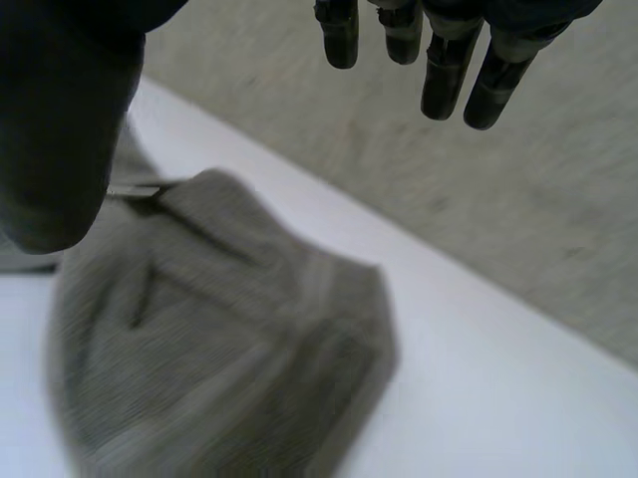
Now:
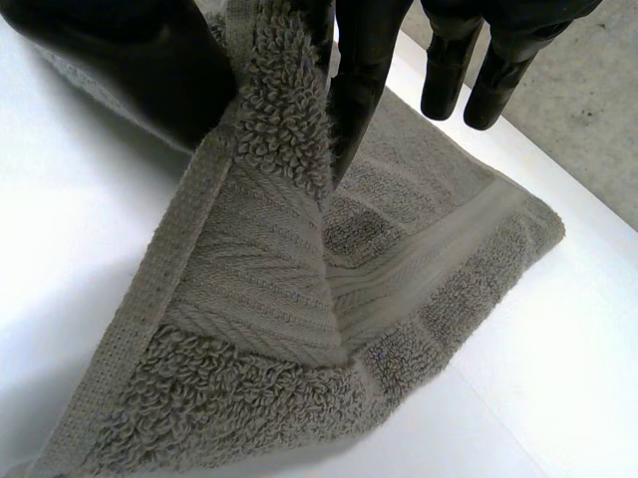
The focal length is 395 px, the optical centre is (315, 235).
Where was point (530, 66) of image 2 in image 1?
[382, 166]
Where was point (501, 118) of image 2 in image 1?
[371, 214]
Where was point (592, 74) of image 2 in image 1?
[433, 168]
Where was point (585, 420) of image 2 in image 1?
out of view
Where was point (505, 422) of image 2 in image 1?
out of view
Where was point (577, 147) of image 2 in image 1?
[441, 230]
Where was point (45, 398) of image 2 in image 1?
out of view
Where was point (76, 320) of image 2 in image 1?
out of view
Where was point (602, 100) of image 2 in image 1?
[448, 188]
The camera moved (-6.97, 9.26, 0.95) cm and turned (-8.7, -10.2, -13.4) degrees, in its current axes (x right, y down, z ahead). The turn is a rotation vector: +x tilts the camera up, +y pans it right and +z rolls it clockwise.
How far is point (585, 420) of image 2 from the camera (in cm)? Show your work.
Same point in image 1: out of view, so can't triangulate
Estimated depth ≈ 22.0 cm
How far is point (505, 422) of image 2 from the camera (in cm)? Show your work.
Same point in image 1: out of view, so can't triangulate
Estimated depth ≈ 19.1 cm
